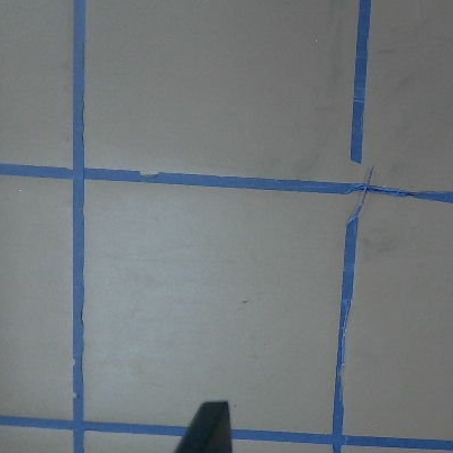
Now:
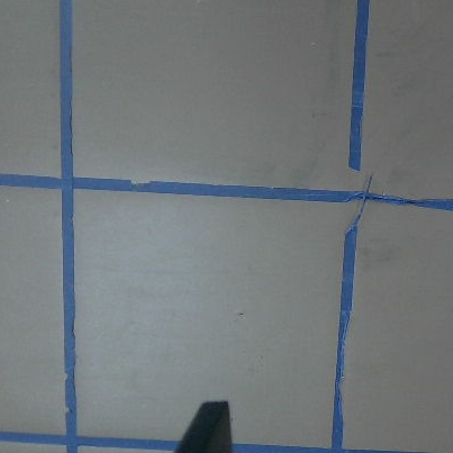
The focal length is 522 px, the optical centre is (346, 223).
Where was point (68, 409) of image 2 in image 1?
[75, 395]
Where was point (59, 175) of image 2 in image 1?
[70, 166]
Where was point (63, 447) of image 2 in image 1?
[70, 432]
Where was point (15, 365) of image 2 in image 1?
[24, 351]
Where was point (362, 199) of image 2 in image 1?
[363, 191]
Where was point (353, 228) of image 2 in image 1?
[354, 219]
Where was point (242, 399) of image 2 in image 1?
[245, 386]
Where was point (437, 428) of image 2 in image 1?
[435, 416]
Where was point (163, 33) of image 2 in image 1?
[173, 29]
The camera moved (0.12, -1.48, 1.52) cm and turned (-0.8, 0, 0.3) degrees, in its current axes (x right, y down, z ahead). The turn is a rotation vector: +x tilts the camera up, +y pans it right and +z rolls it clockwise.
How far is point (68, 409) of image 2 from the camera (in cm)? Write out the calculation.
Match in image 1: (75, 395)
Lens distortion: small
With the camera's turn undone = (75, 395) rotated by (0.8, 0, -0.3) degrees = (77, 388)
Parallax in y = 388 - 409 = -21 px
Pixels from centre = 388 - 223 = 165 px
Depth = (focal length * move down - pixels from centre * move ahead) / parallax = (522 * (-1.48) - 165 * 1.52) / (-21) = (-772.56 - 250.8) / (-21) = -1023.36 / (-21) = 48.7 cm
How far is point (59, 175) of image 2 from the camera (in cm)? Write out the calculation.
Match in image 1: (70, 166)
Lens distortion: small
With the camera's turn undone = (70, 166) rotated by (0.8, 0, -0.3) degrees = (69, 160)
Parallax in y = 160 - 175 = -15 px
Pixels from centre = 160 - 223 = -63 px
Depth = (focal length * move down - pixels from centre * move ahead) / parallax = (522 * (-1.48) - (-63) * 1.52) / (-15) = (-772.56 - (-95.76)) / (-15) = -676.8 / (-15) = 45.1 cm
